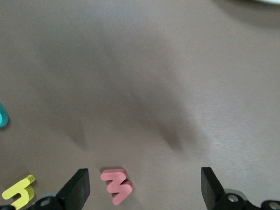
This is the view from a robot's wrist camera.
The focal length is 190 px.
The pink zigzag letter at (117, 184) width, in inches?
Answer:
0.9 in
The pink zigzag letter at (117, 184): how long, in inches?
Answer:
1.3 in
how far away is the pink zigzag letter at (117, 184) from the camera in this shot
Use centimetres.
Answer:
18.6 cm
